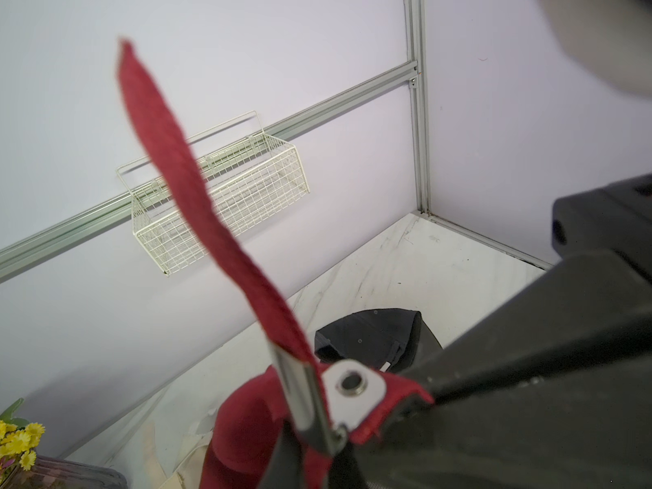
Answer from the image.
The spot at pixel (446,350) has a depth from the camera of 7.5 cm.
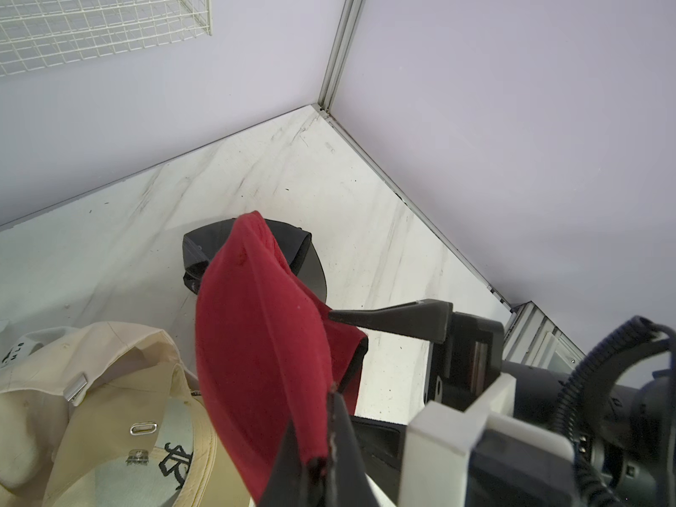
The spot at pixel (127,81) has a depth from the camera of 42.1 cm.
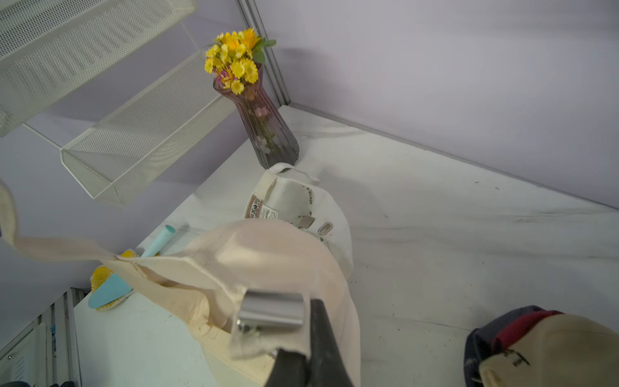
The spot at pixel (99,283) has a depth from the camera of 47.0 cm.
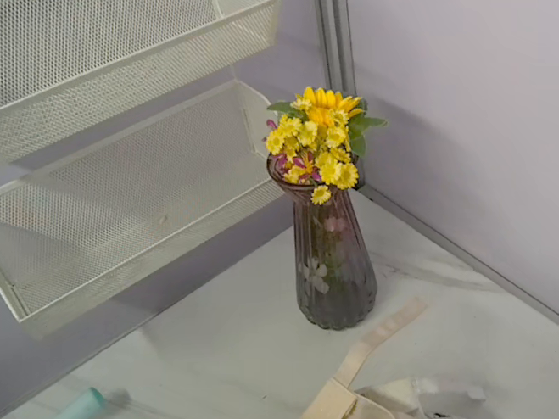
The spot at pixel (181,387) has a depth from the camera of 69.3 cm.
